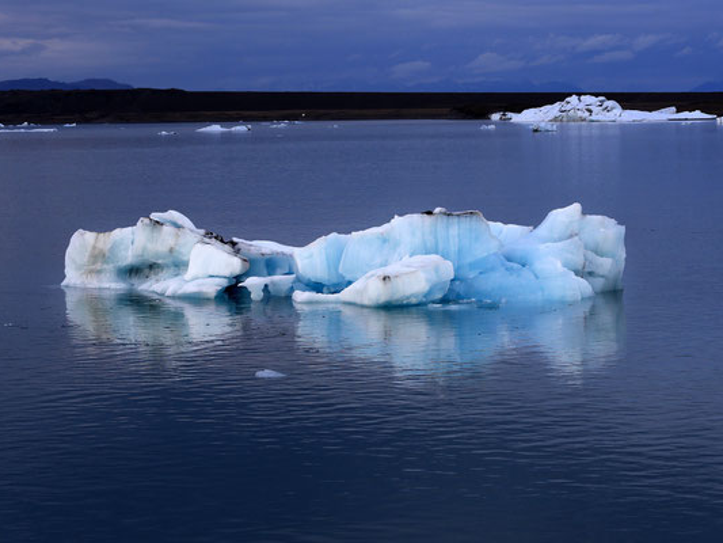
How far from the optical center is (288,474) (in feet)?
53.5

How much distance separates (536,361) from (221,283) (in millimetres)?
10008

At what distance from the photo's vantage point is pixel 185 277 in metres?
30.3

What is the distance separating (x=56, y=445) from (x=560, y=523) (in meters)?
7.54

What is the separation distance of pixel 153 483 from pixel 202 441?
185cm

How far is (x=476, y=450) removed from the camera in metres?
17.0

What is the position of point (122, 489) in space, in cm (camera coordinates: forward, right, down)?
(1583, -313, 286)

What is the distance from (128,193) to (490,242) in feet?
128

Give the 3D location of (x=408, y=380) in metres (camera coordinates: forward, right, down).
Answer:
(20.91, 0.82, 1.89)

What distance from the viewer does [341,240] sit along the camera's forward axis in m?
28.9

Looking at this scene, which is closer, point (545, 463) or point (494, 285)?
point (545, 463)

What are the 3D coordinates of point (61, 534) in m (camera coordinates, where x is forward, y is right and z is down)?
(14.35, -3.57, 3.12)

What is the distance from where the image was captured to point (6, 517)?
14.8 metres

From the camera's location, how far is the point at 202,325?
26.5m

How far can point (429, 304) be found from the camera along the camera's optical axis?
27.7 metres

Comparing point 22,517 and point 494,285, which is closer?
point 22,517

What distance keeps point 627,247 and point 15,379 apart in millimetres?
22437

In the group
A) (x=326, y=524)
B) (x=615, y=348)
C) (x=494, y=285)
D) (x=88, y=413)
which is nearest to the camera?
(x=326, y=524)

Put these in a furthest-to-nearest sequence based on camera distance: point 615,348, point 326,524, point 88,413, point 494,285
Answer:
point 494,285
point 615,348
point 88,413
point 326,524

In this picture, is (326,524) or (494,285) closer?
(326,524)

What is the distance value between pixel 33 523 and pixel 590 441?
25.4ft

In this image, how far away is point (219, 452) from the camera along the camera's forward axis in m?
17.3

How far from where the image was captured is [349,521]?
47.6 ft
